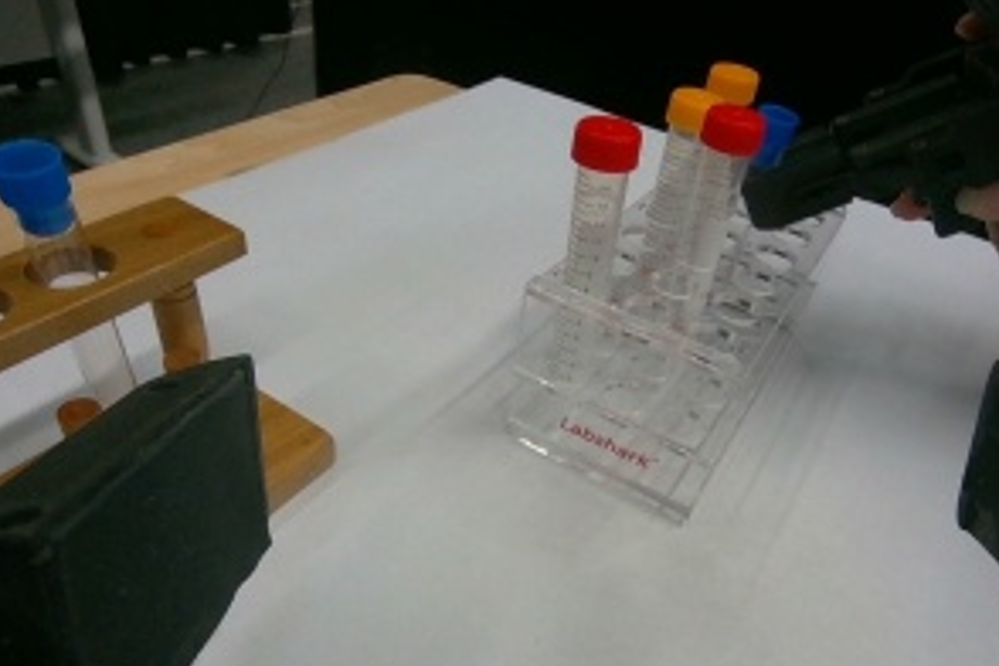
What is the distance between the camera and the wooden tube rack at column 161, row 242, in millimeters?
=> 221 mm
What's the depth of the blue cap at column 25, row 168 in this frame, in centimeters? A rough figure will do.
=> 18 cm
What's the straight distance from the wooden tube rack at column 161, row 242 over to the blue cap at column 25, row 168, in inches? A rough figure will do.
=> 2 in
